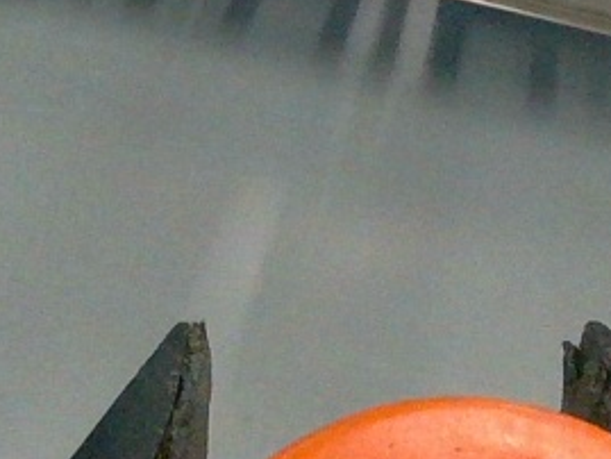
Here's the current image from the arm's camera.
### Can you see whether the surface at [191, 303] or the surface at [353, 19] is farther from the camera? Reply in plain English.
Looking at the surface at [191, 303] and the surface at [353, 19], the one further back is the surface at [353, 19].

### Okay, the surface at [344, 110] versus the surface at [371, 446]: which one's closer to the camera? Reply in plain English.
When the surface at [344, 110] and the surface at [371, 446] are compared by distance to the camera, the closer is the surface at [371, 446].

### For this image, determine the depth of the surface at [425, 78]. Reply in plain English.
Seen from the camera, the surface at [425, 78] lies at a depth of 1.51 m.

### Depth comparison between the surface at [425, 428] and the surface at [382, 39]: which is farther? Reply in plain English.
From the camera's viewpoint, the farther of the surface at [425, 428] and the surface at [382, 39] is the surface at [382, 39].

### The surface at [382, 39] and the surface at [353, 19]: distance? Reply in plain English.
From the surface at [382, 39] to the surface at [353, 19] it is 0.07 m.

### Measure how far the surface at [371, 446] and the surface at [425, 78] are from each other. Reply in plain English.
The straight-line distance between the surface at [371, 446] and the surface at [425, 78] is 1.48 m.

